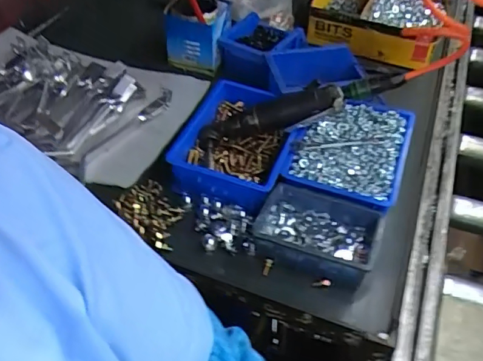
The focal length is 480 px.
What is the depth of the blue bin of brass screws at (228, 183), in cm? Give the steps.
Edges: (248, 86), (210, 196)
True size ≈ 16.9 cm
Size in pixels = √((248 − 210)² + (196 − 86)²) = 116 px
Depth = focal length × true size / size in pixels = 480 × 16.9 / 116 = 69.9 cm
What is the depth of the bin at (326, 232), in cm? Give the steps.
Edges: (258, 215), (377, 254)
True size ≈ 15.7 cm
Size in pixels = √((377 − 258)² + (254 − 215)²) = 125 px
Depth = focal length × true size / size in pixels = 480 × 15.7 / 125 = 60.3 cm
